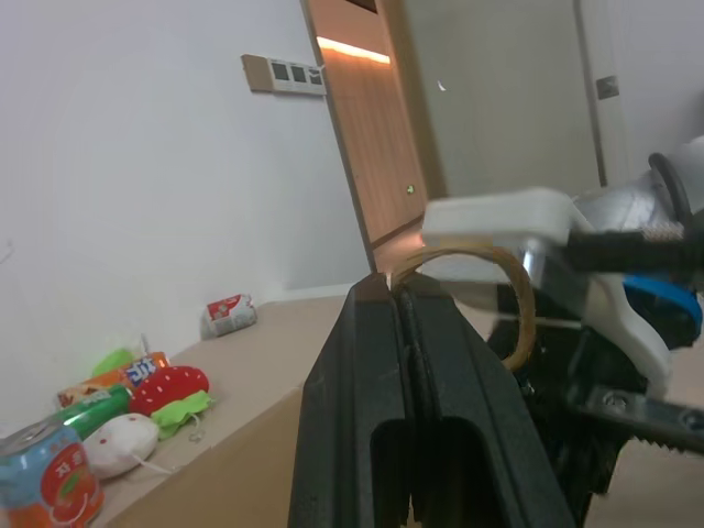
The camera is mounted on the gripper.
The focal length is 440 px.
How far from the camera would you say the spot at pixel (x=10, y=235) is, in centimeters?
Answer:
The spot at pixel (x=10, y=235) appears at a camera distance of 60.6 cm.
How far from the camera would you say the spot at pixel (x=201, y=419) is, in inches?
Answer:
The spot at pixel (x=201, y=419) appears at a camera distance of 20.0 in.
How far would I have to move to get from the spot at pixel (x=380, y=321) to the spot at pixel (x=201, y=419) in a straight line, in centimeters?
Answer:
From the spot at pixel (x=380, y=321) to the spot at pixel (x=201, y=419) it is 50.3 cm.
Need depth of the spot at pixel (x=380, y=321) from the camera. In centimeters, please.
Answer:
The distance between the lens and the spot at pixel (x=380, y=321) is 7.3 cm.
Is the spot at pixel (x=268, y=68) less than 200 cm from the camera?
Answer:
yes
